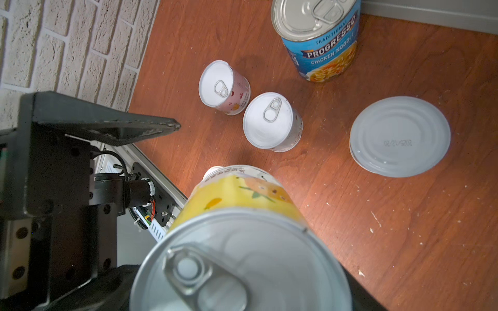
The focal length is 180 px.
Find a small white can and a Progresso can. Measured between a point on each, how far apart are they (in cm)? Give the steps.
Small white can: at (272, 121), depth ≈ 24.3 cm
Progresso can: at (317, 26), depth ≈ 17.3 cm
Gap in the image plane ≈ 8.3 cm
Depth gap = 24.3 - 17.3 = 7.0 cm
Total distance = sqrt(gap in the image plane^2 + depth gap^2) = sqrt(8.3^2 + 7.0^2) = 10.9 cm
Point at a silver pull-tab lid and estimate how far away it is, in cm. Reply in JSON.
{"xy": [327, 11], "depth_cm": 16.9}
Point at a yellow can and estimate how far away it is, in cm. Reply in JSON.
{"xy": [237, 186], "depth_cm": 8.0}
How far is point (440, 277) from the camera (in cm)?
19.4
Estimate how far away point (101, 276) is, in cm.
13.2
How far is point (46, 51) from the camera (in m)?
0.44
